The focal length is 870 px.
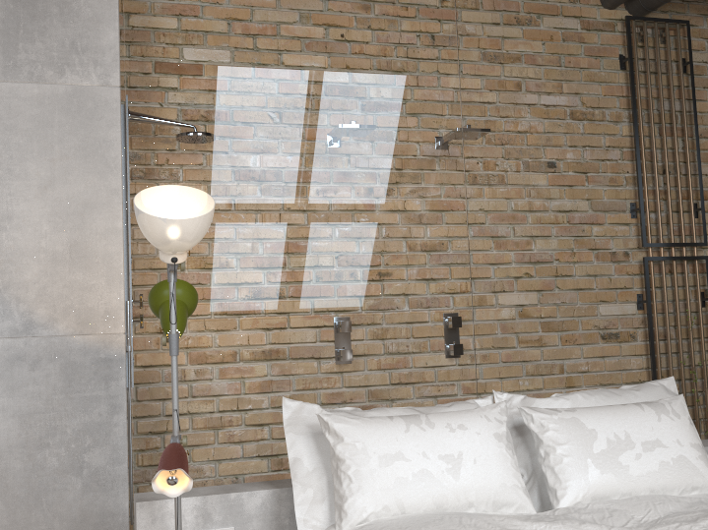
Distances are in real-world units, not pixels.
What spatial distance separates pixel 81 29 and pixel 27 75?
12.8 inches

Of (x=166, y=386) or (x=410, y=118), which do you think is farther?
(x=410, y=118)

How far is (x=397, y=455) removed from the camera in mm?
2954

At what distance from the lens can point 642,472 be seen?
3.15 meters

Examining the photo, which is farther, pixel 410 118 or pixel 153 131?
pixel 410 118

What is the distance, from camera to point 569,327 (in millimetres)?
3844

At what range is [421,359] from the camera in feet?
11.9

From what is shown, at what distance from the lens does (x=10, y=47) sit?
391 cm

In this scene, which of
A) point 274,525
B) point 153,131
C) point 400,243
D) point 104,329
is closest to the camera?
point 274,525

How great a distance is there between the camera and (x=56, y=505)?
378cm

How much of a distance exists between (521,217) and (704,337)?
107 centimetres

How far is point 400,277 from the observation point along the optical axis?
3.64 m

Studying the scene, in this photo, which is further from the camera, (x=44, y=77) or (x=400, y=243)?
(x=44, y=77)

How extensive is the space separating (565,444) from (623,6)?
2.15 metres

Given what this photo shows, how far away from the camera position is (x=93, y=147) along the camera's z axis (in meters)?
3.97

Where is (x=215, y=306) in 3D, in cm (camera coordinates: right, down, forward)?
(-54, 16, 342)

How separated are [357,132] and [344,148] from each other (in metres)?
0.10

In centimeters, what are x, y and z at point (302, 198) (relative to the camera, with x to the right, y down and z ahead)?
(-21, -27, 356)

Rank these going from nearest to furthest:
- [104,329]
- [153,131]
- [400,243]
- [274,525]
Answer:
[274,525], [153,131], [400,243], [104,329]

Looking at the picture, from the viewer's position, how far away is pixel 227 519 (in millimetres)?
3157

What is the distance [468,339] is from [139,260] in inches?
54.8

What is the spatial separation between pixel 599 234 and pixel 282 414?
1.64 metres

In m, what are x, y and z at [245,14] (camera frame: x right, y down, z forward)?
(-0.44, -1.02, 3.57)
